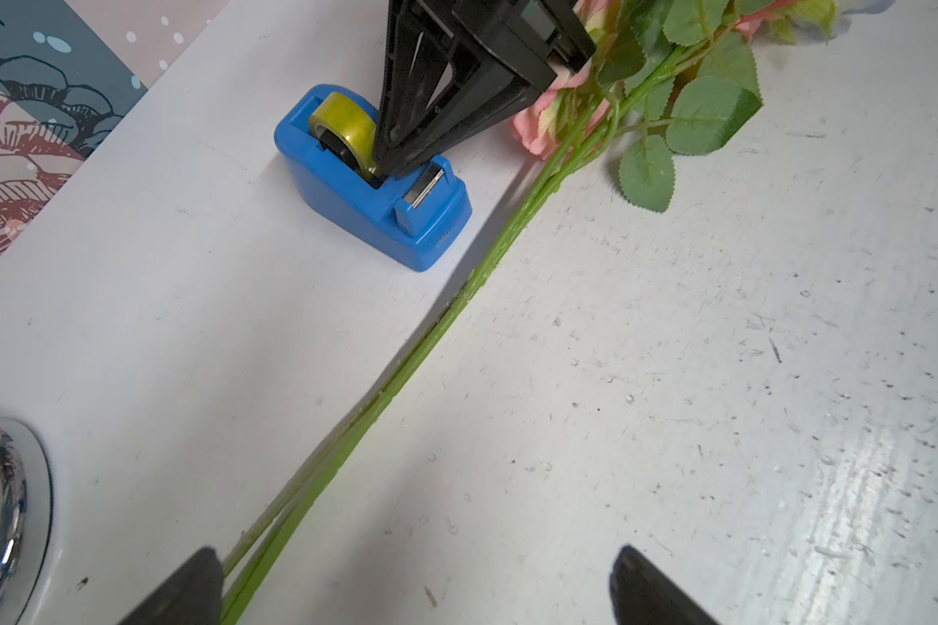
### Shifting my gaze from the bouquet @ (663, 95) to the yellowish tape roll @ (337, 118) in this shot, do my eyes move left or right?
left

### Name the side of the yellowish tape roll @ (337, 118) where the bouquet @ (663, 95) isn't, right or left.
left

